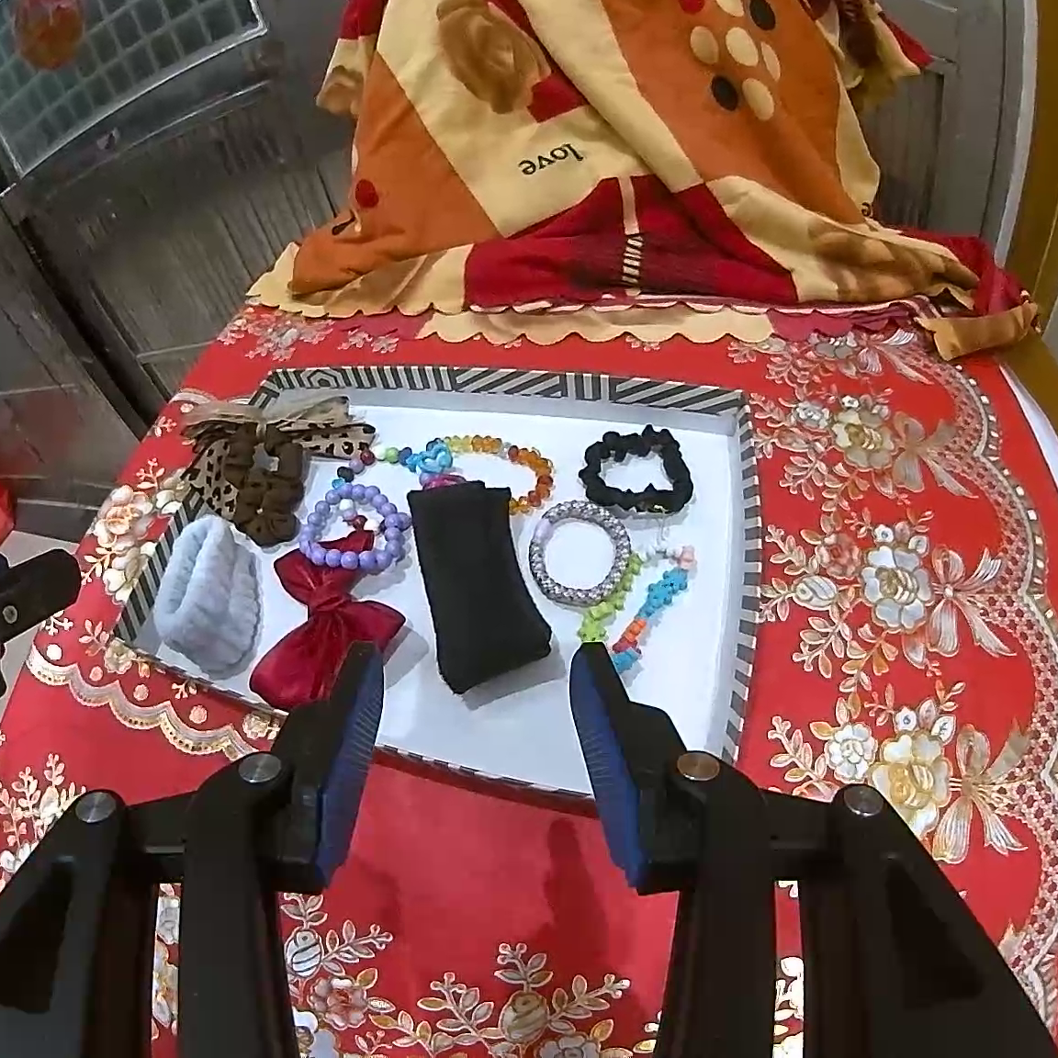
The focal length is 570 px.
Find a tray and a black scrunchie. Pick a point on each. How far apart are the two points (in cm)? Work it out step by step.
Tray: pixel (510, 728), depth ≈ 24.5 cm
Black scrunchie: pixel (612, 446), depth ≈ 31.5 cm
Difference in the image plane ≈ 15.0 cm
Depth difference = 31.5 − 24.5 = 7.0 cm
Straight-line distance = √(difference in the image plane² + depth difference²) = √(15.0² + 7.0²) = 16.6 cm
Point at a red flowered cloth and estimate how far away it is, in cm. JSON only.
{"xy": [928, 636], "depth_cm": 21.6}
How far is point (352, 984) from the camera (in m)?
0.18
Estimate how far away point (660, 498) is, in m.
0.28
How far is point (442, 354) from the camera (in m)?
0.42
